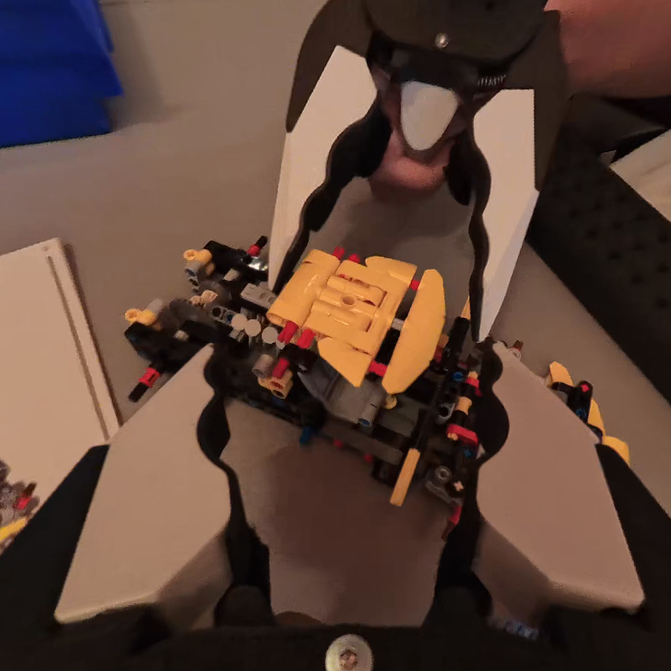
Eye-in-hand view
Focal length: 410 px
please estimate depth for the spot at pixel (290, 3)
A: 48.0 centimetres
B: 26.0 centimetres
A
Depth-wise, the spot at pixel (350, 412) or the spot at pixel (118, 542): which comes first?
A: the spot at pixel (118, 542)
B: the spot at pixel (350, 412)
A
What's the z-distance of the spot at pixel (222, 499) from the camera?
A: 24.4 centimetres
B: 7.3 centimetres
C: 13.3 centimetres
B
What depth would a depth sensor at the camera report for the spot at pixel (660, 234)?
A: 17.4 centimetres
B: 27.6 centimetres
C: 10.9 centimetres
B
